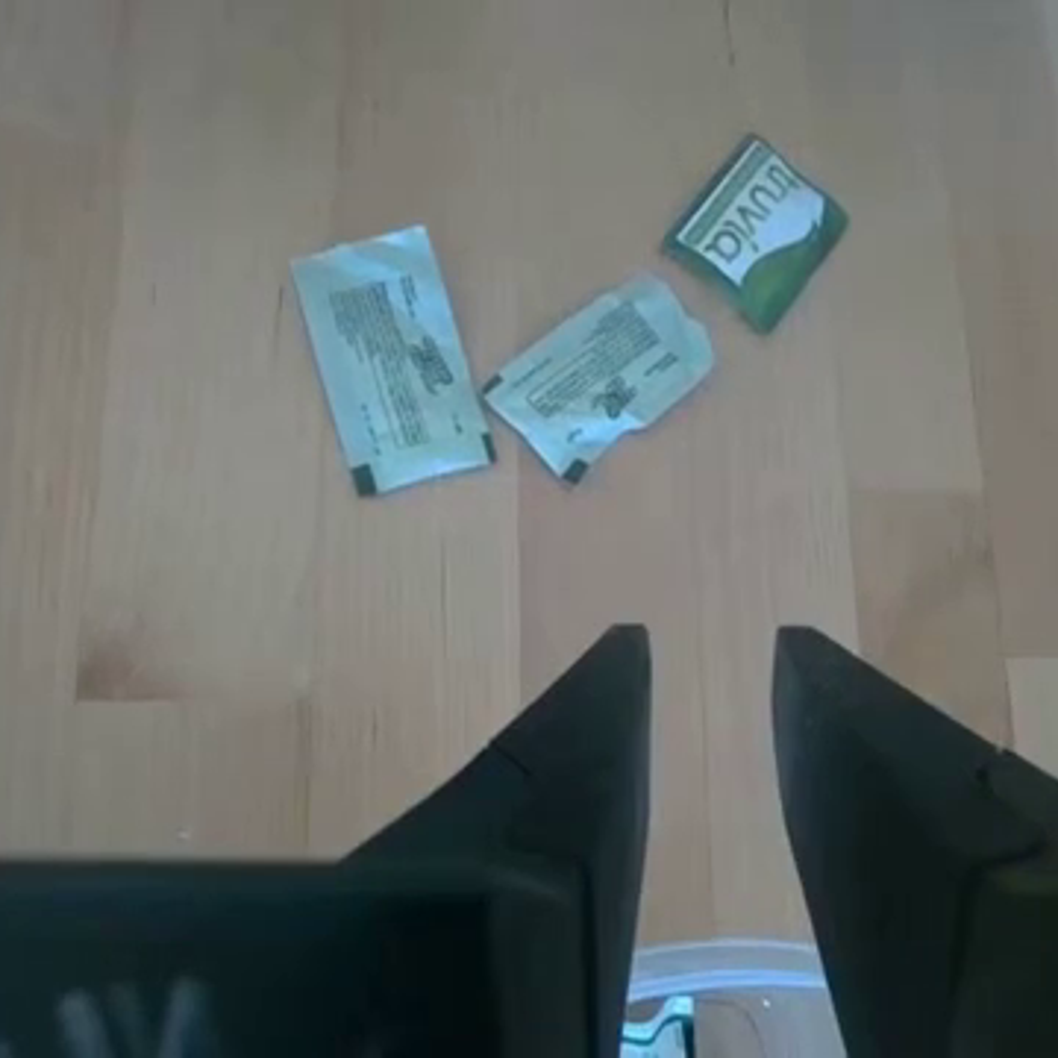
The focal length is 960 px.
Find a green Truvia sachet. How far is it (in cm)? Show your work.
Position in the image: (756, 230)
Opposite edges: (706, 189), (808, 277)
Size in pixels = √((808 − 706)² + (277 − 189)²) = 135 px
Real size ≈ 3.9 cm
Depth = focal length × real size / size in pixels = 960 × 3.9 / 135 = 27.7 cm
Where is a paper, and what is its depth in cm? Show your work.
Position in the image: (371, 295)
Opposite edges: (355, 244), (426, 478)
Size in pixels = √((426 − 355)² + (478 − 244)²) = 245 px
Real size ≈ 6.1 cm
Depth = focal length × real size / size in pixels = 960 × 6.1 / 245 = 23.9 cm
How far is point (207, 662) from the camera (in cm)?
20.6
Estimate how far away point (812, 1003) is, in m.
0.231
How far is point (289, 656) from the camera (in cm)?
21.1
